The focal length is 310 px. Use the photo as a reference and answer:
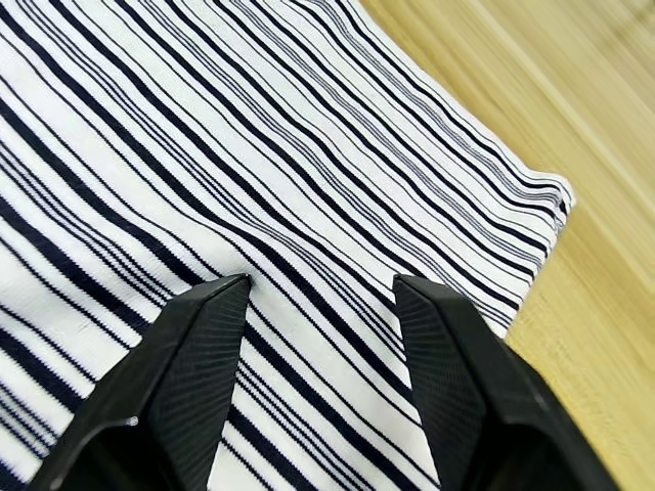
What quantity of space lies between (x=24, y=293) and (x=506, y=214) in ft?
0.587

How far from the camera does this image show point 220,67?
0.427 ft

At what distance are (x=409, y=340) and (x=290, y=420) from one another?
0.043 m

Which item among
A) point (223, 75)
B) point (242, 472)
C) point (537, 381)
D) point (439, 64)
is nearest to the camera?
point (537, 381)

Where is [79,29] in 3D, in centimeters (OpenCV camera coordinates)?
(-9.4, -8.9, 11.5)

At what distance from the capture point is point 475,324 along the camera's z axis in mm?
65

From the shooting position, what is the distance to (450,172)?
146mm

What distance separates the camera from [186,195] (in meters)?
0.106

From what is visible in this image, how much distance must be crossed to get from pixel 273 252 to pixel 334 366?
0.043 m

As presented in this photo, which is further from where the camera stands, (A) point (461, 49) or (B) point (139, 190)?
(A) point (461, 49)

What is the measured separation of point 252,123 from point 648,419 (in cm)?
20.7

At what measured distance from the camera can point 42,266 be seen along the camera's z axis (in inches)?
3.30

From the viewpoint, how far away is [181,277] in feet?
0.314

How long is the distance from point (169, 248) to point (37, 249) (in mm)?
33

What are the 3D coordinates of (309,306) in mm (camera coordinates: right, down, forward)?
(-6, 14, 104)

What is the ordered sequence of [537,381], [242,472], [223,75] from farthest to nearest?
[223,75]
[242,472]
[537,381]

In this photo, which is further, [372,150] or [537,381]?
[372,150]

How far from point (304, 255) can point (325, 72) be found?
0.307ft

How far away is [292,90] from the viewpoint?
13.7 cm

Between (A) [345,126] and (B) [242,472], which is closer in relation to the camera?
(B) [242,472]

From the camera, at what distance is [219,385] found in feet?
0.251

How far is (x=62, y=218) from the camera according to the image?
0.090 metres

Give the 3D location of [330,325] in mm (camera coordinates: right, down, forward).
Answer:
(1, 21, 104)
